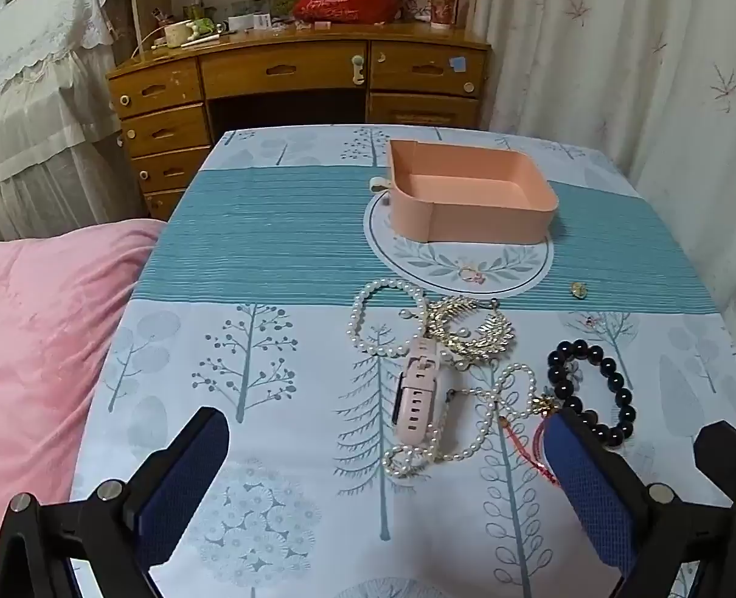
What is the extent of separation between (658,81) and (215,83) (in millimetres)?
1099

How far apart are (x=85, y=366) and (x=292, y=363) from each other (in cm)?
38.1

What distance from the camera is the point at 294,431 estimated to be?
0.791ft

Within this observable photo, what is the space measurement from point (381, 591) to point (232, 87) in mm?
1173

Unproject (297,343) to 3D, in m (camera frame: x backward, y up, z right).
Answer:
(-0.287, -0.034, -0.055)

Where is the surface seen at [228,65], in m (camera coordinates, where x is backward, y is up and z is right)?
(-0.873, 0.673, -0.408)

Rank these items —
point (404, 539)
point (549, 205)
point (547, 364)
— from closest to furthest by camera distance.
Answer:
point (404, 539), point (547, 364), point (549, 205)

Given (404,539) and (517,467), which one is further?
(517,467)

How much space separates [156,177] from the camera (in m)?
1.128

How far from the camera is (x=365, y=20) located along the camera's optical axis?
3.094 ft

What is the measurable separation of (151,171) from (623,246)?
1356mm

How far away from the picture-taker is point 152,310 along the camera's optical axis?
0.306 metres

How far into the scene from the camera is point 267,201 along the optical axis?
0.410m

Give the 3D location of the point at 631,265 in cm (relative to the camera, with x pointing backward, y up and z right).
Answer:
(-35.6, 4.1, 30.5)

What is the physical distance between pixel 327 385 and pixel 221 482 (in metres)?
0.104

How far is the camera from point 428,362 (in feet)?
0.704

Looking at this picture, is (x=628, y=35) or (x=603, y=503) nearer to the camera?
(x=603, y=503)

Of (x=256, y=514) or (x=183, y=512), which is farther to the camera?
(x=256, y=514)

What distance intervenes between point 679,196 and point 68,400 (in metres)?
0.903

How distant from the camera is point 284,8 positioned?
3.713 feet

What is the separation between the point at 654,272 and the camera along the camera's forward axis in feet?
1.150

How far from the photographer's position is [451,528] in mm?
198

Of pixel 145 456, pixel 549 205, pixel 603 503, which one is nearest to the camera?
pixel 603 503
